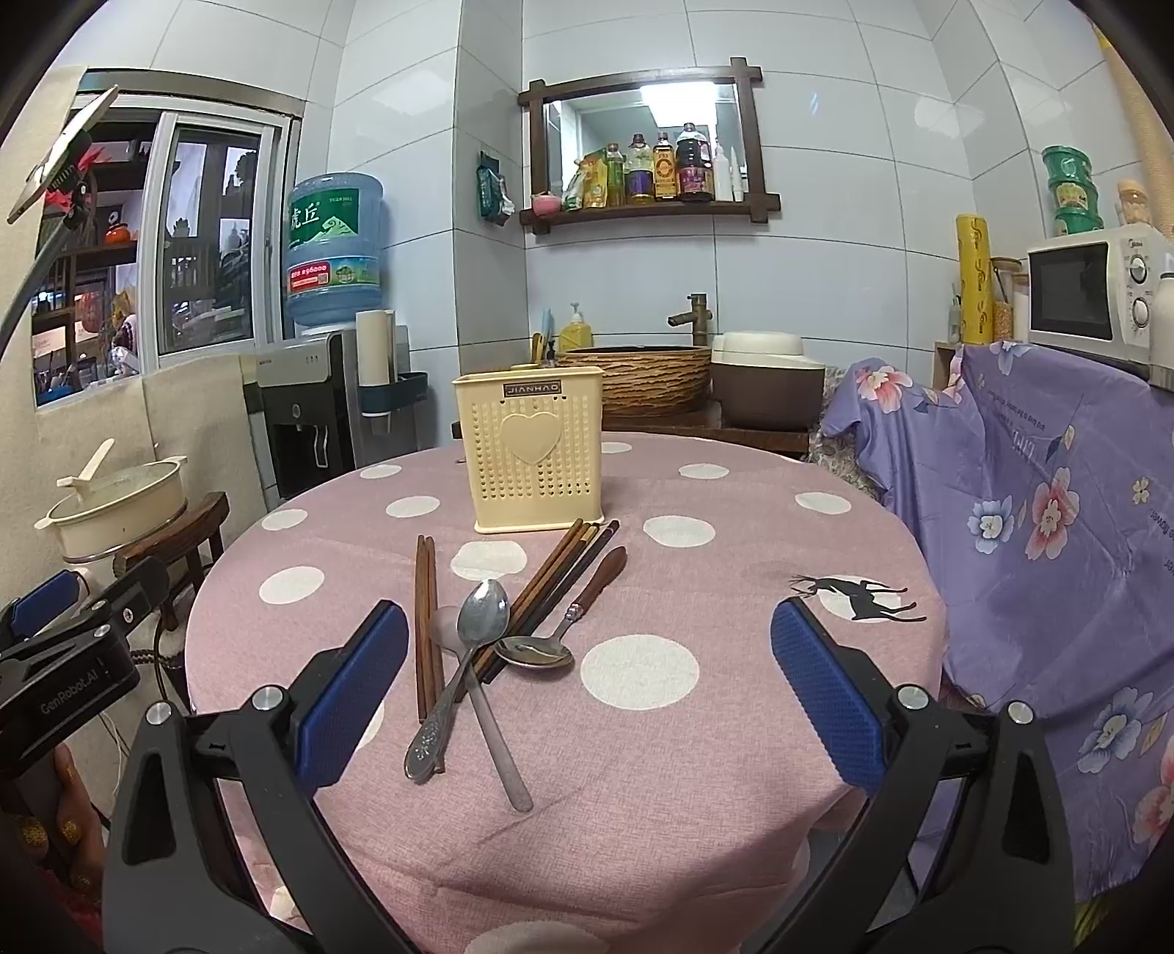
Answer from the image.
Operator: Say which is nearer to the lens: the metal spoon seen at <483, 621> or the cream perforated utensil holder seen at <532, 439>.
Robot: the metal spoon
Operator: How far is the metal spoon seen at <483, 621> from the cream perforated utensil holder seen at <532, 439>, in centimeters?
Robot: approximately 19.3 centimeters
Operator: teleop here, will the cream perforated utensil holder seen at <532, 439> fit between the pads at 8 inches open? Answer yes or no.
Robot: yes
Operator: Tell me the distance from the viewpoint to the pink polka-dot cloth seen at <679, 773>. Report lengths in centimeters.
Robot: approximately 17.7 centimeters
